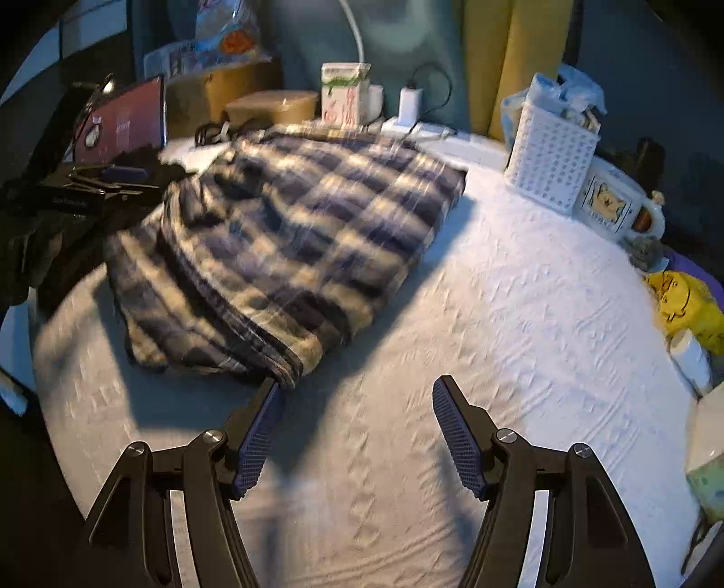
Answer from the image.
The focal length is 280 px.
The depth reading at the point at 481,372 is 0.144 metres.
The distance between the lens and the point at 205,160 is 0.325 metres.
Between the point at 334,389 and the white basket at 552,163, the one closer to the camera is the point at 334,389.
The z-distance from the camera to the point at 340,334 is 0.142 metres.
